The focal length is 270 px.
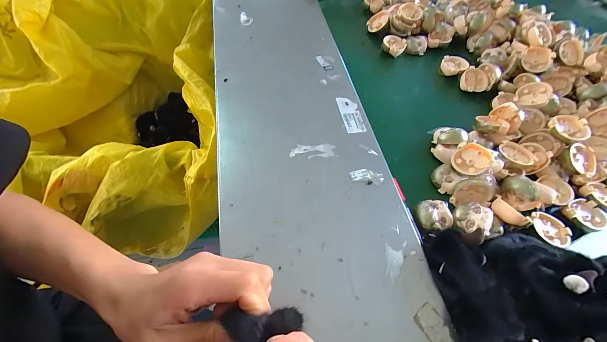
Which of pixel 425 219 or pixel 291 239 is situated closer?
pixel 291 239

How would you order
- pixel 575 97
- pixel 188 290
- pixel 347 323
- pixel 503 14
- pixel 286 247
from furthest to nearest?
pixel 503 14
pixel 575 97
pixel 286 247
pixel 347 323
pixel 188 290

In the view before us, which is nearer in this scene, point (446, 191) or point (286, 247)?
point (286, 247)

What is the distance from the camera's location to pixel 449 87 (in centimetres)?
53.5

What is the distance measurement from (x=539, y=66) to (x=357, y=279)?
525 millimetres

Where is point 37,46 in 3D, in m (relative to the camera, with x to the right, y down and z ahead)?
(-0.642, -0.300, 0.650)

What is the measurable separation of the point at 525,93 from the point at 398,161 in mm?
274

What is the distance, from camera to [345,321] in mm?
283

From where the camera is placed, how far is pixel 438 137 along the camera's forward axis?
0.438 meters

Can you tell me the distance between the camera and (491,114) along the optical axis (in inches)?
17.81

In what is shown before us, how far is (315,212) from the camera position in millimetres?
344

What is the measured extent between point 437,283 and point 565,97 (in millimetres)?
458

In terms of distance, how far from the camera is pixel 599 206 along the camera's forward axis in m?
0.384

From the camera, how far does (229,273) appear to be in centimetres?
18.7

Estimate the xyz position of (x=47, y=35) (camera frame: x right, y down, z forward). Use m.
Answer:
(-0.645, -0.340, 0.676)

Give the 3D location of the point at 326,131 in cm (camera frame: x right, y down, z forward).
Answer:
(3.6, -6.2, 42.3)

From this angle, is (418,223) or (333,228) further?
(418,223)

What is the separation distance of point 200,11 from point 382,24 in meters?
0.562

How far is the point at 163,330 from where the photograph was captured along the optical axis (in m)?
0.185

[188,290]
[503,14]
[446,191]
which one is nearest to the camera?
[188,290]

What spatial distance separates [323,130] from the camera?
1.394 feet

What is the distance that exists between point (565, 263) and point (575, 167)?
8.54 inches

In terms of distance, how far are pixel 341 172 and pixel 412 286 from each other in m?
0.166
